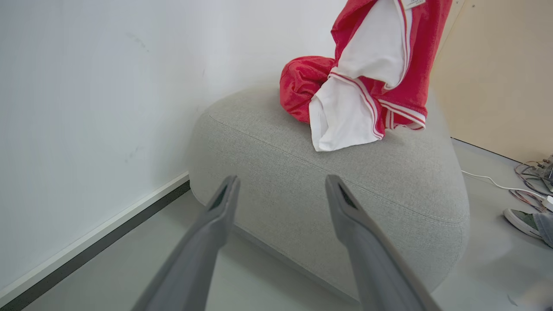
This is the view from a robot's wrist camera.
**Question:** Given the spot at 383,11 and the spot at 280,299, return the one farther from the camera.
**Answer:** Comparing how far the spot at 383,11 and the spot at 280,299 are from the camera, the farther is the spot at 280,299.

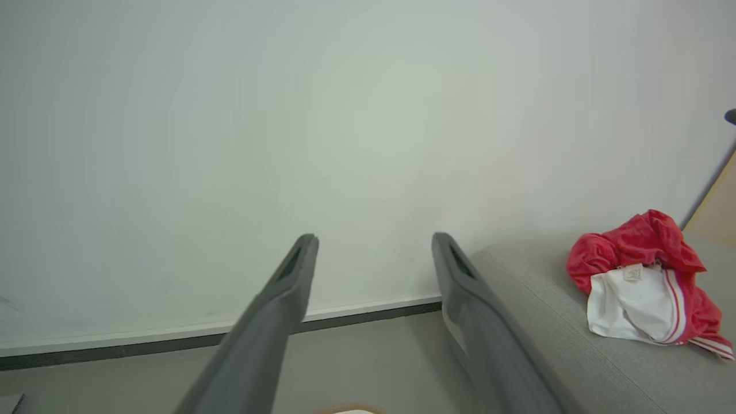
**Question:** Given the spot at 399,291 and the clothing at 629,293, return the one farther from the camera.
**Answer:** Comparing how far the spot at 399,291 and the clothing at 629,293 are from the camera, the farther is the spot at 399,291.

